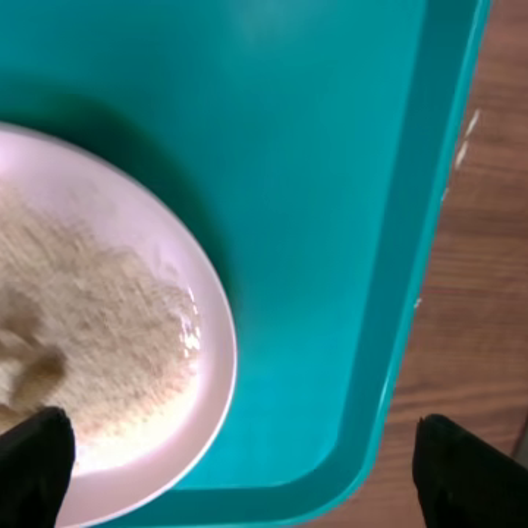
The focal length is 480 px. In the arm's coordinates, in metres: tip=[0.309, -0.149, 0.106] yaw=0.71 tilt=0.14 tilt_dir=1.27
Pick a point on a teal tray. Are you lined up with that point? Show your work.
Teal tray: pixel (270, 107)
Going straight down, the gripper lands at: (213, 267)
Error right in the image ~ 0.023 m
Error up in the image ~ 0.056 m
Image right, in the arm's axes = (cos(yaw), sin(yaw)) = (cos(0.71), sin(0.71)) = (0.758, 0.652)
Image up, in the arm's axes = (-sin(yaw), cos(yaw)) = (-0.652, 0.758)
Move = error right * image right + error up * image up = 0.023 * (0.758, 0.652) + 0.056 * (-0.652, 0.758) = (-0.019, 0.057) m
Target = tip + move = (0.309, -0.149) + (-0.019, 0.057) = (0.290, -0.092) m
Length of the move = sqrt((-0.019)**2 + 0.057**2) = 0.060 m
Lined up (within 0.02 m)? 0.060 >= 0.02, so no
